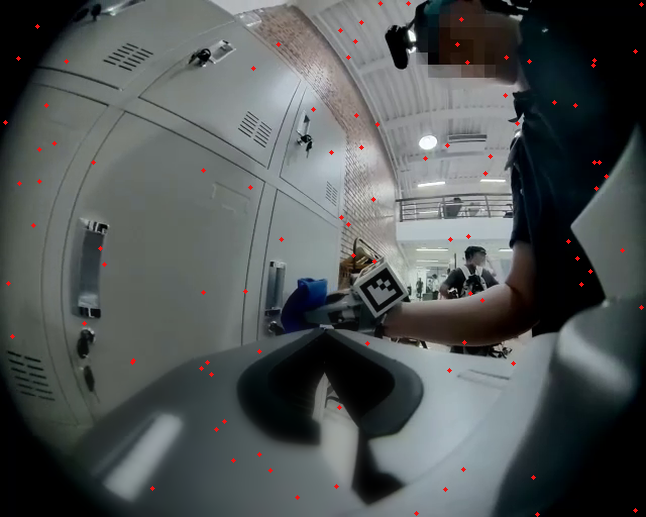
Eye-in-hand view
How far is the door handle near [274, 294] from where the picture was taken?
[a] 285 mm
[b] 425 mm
a
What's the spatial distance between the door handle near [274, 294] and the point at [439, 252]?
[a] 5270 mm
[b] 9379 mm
a
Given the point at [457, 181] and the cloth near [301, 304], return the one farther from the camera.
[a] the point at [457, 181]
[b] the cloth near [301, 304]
a
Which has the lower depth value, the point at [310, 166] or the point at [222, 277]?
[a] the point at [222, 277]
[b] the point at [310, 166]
a
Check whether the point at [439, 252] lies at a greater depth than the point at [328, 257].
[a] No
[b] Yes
b
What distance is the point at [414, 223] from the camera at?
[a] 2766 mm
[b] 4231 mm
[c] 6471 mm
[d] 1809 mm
b
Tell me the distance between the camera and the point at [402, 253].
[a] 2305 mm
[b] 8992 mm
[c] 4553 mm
c
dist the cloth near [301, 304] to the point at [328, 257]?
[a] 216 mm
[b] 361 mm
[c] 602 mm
a
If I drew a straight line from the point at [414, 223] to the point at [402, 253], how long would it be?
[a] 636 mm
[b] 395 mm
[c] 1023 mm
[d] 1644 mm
c
